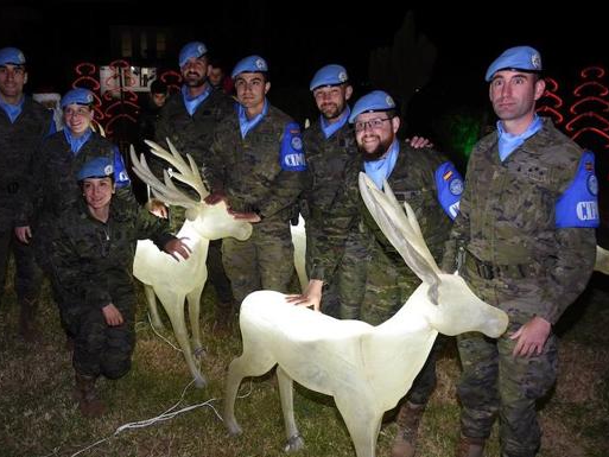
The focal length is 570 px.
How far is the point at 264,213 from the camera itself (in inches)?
167

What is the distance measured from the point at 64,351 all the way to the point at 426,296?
350cm

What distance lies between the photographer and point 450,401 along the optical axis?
4.17m

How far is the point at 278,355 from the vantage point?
2.98 metres

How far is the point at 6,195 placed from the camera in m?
4.58

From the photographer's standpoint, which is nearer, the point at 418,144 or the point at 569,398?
the point at 418,144

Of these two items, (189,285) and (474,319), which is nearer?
(474,319)

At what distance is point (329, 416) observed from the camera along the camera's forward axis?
12.8ft

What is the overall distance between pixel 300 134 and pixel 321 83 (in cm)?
43

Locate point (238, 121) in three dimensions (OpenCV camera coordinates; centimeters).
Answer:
(-51, -82, 435)

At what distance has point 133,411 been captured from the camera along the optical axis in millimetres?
3933

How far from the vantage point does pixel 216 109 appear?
4.95 meters

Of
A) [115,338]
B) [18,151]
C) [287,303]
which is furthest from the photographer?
[18,151]

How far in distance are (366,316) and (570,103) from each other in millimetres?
11233

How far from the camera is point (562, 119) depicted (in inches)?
454

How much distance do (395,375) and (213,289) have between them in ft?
12.6

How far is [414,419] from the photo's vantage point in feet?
11.3

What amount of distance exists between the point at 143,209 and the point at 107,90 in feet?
30.4

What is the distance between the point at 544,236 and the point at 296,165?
1.87 meters

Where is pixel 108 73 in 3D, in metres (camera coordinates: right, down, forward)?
(-4.16, -3.30, 11.97)

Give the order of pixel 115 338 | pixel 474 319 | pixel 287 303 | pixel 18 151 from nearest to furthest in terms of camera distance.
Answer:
1. pixel 474 319
2. pixel 287 303
3. pixel 115 338
4. pixel 18 151

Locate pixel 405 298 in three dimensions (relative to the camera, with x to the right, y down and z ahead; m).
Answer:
(0.59, 0.41, 3.36)
